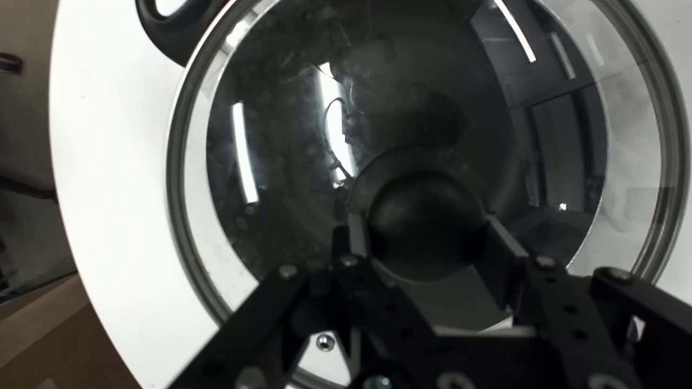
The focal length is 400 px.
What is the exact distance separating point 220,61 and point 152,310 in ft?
1.182

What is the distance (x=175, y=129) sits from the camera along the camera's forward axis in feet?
0.660

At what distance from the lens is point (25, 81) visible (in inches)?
47.37

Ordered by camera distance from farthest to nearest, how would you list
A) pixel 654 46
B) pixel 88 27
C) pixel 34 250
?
1. pixel 34 250
2. pixel 88 27
3. pixel 654 46

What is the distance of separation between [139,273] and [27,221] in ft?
3.920

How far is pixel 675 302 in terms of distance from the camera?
0.108 meters

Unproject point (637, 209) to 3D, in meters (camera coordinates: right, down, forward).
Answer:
(0.239, 0.011, 0.327)

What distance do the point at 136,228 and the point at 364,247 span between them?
0.369m

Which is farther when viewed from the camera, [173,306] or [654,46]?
[173,306]

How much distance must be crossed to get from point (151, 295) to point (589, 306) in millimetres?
454

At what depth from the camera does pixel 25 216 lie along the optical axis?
130.3 cm

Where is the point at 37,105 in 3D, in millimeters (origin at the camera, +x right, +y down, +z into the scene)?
(-952, -279, 1219)

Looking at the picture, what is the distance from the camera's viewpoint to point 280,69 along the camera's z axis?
19.7 centimetres

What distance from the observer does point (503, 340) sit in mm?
95

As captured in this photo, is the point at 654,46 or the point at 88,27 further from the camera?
the point at 88,27

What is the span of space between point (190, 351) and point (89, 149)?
9.84 inches

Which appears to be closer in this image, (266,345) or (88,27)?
(266,345)

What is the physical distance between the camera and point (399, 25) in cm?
18.9

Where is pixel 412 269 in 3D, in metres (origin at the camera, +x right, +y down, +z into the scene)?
(0.026, 0.029, 0.158)

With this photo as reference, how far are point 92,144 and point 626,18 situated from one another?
1.466ft

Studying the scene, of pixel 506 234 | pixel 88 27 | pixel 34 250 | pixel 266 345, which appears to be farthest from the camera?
pixel 34 250

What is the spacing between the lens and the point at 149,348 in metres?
0.469

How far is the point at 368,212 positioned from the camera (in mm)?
160
